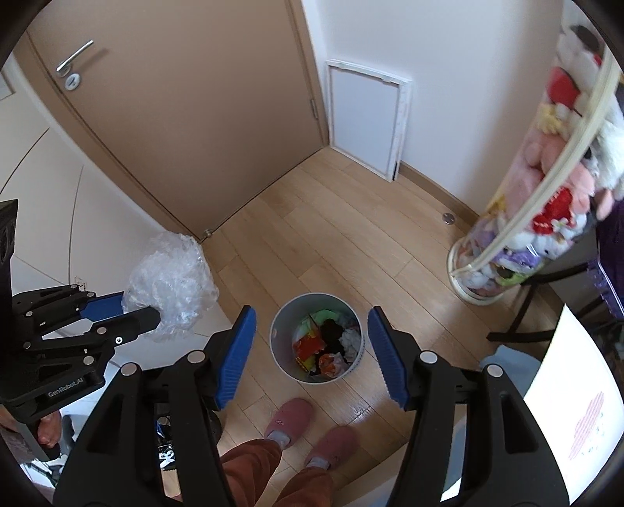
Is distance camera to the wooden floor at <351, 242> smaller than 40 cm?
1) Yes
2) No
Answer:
2) No
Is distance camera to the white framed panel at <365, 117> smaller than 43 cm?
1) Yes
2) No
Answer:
2) No
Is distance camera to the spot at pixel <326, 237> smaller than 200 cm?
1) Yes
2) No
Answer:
1) Yes
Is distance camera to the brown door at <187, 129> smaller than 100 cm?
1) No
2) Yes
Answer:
2) Yes
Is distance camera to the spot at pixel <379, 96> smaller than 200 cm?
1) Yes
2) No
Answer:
1) Yes
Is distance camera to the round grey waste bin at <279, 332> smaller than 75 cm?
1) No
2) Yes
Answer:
2) Yes
